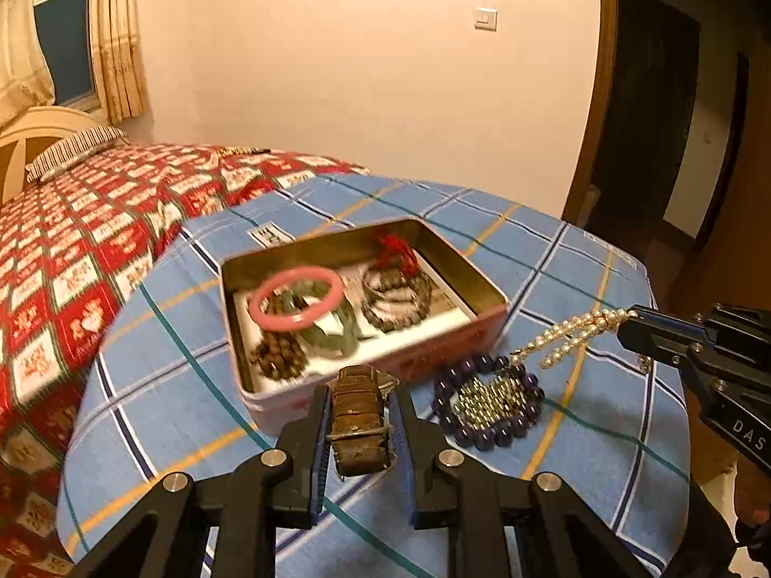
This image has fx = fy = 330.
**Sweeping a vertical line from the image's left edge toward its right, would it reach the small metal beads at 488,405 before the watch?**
no

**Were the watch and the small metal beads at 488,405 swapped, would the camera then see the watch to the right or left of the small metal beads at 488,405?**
right

